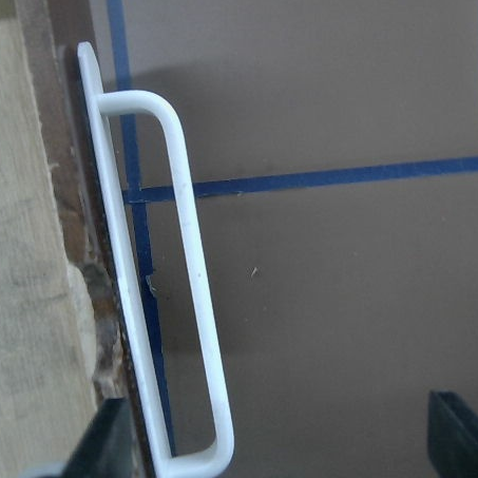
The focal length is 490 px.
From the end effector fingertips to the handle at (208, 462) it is 6 cm.
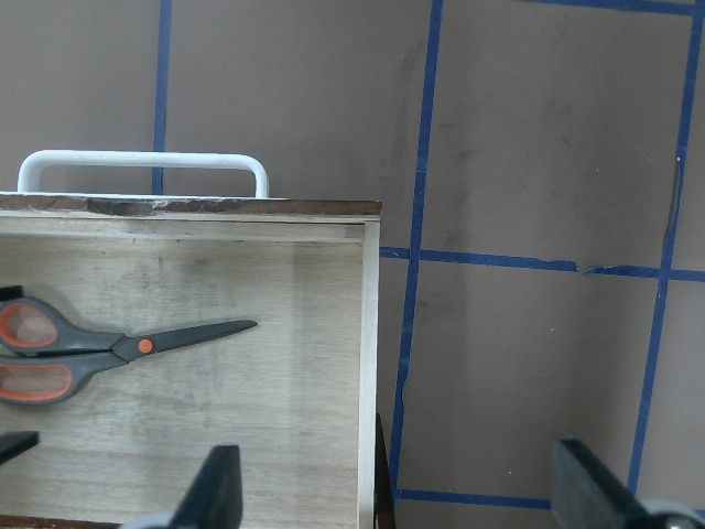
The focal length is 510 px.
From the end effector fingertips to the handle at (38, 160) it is 31 cm.
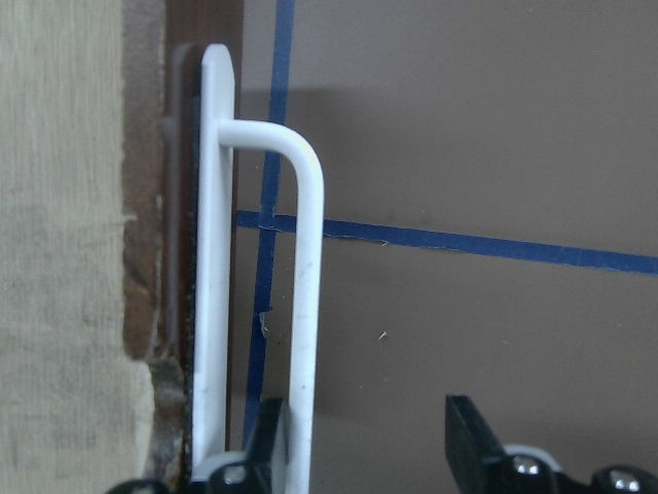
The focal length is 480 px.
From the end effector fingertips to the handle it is 10 cm.
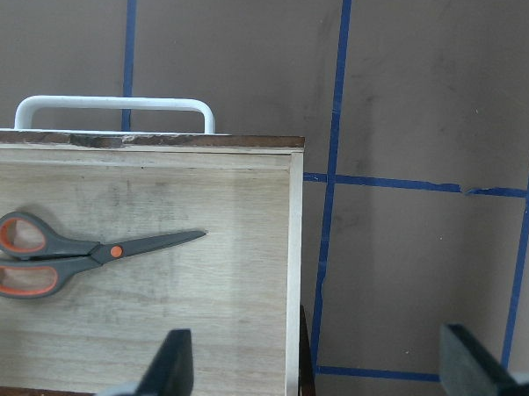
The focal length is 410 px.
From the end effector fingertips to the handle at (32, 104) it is 31 cm.
